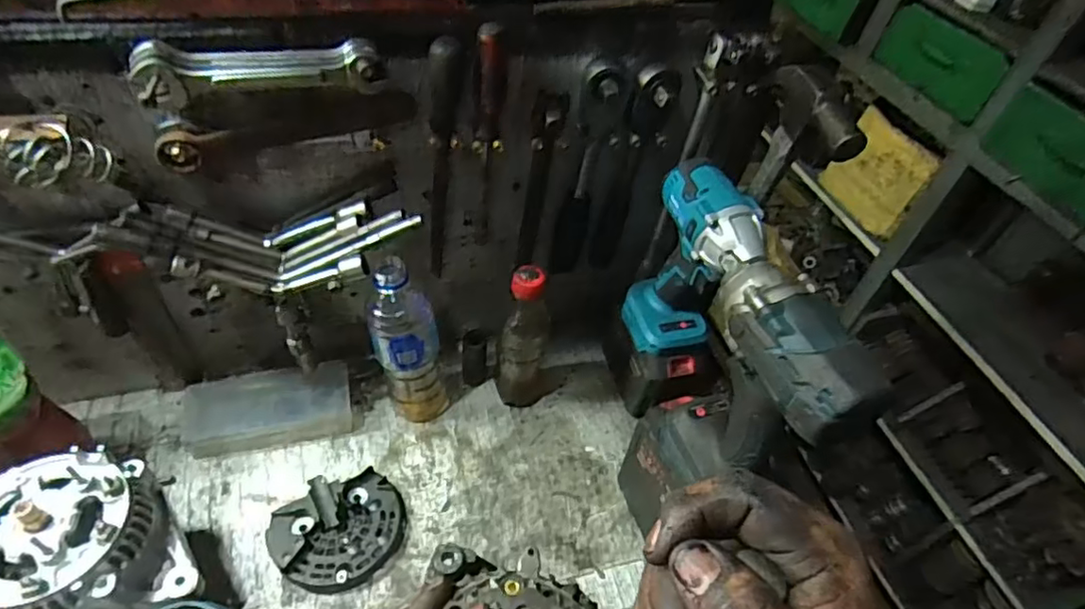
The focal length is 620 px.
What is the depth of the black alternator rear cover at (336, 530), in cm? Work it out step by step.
Edges: (284, 577), (392, 483)
True size parallel to the image plane: about 13.5 cm
Size in the image = sqrt((392 - 284)^2 + (577 - 483)^2) = 143 px
Distance = focal length * true size / size in the image = 620 * 13.5 / 143 = 58.5 cm
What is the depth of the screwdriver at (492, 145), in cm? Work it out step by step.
Edges: (492, 22), (485, 242)
True size parallel to the image plane: about 18.4 cm
Size in the image = sqrt((492 - 485)^2 + (242 - 22)^2) = 220 px
Distance = focal length * true size / size in the image = 620 * 18.4 / 220 = 51.9 cm
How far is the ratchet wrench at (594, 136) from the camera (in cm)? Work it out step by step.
Edges: (610, 60), (565, 272)
True size parallel to the image plane: about 21.0 cm
Size in the image = sqrt((610 - 565)^2 + (272 - 60)^2) = 217 px
Distance = focal length * true size / size in the image = 620 * 21.0 / 217 = 60.0 cm
